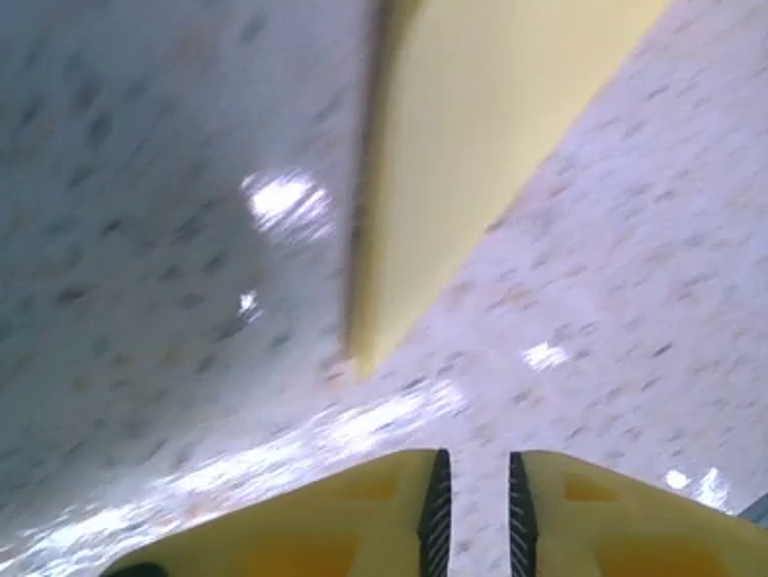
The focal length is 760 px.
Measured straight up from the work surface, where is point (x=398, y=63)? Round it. ~0 inches
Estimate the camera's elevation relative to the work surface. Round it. ~3 inches
